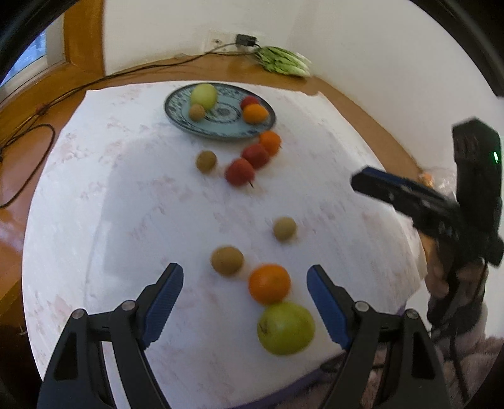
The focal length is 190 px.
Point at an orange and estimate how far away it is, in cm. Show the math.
Pixel: (270, 280)
Edge pixels: (248, 290), (289, 278)
Apparent span = sqrt((289 - 248)^2 + (290 - 278)^2) = 43 px
Real span: about 3.3 cm
Distance = focal length * real span / apparent span = 190 * 3.3 / 43 = 14.6 cm
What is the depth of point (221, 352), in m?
0.127
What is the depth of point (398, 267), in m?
0.215
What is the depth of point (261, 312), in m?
0.153
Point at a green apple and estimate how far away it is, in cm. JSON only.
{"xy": [286, 327], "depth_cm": 11.4}
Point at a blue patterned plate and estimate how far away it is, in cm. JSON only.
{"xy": [223, 122], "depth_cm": 26.1}
